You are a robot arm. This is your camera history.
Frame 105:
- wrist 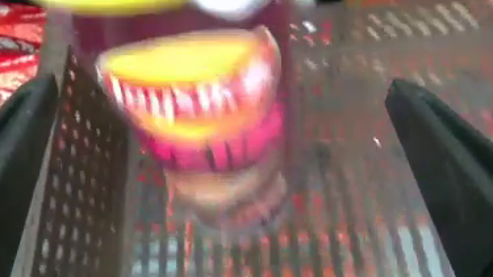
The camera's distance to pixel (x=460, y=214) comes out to 9.6 centimetres.
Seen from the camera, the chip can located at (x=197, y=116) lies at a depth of 12.8 centimetres.
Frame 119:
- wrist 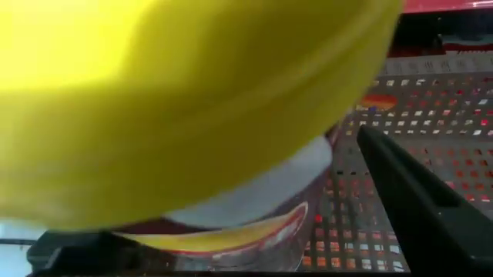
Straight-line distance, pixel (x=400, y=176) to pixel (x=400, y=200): 0.9 centimetres.
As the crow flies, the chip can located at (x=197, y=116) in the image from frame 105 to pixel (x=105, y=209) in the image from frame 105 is 16.0 centimetres.
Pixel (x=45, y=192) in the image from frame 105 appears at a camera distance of 21.3 centimetres.
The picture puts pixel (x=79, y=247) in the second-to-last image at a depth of 23.5 centimetres.
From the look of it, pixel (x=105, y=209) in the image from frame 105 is 26.1 centimetres from the camera.
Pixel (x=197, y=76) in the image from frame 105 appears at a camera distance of 11.3 centimetres.
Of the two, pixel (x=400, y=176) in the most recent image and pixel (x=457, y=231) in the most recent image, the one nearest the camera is pixel (x=457, y=231) in the most recent image.
